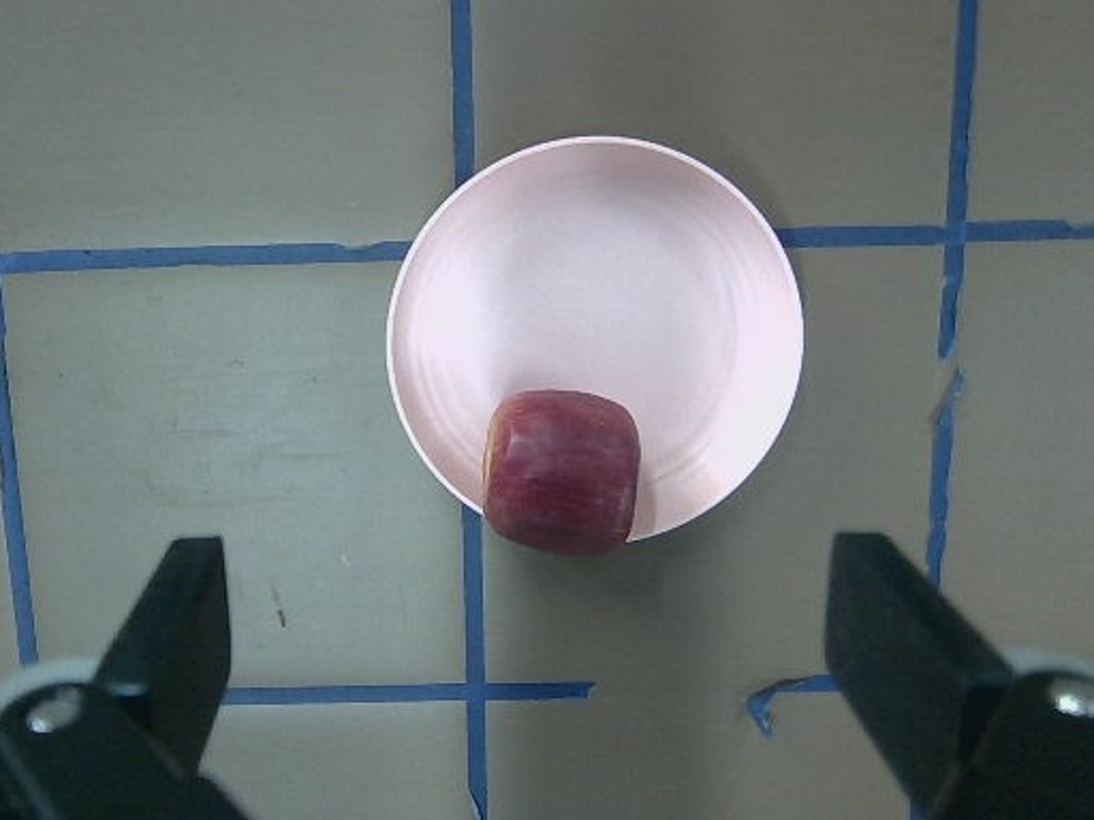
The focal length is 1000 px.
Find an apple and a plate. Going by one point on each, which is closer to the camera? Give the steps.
Apple: pixel (560, 455), depth ≈ 43.4 cm
Plate: pixel (603, 267), depth ≈ 48.6 cm
Comparison: 43.4 < 48.6
Answer: apple
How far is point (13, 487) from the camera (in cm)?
51.4
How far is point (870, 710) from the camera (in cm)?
13.0
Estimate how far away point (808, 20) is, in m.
0.468
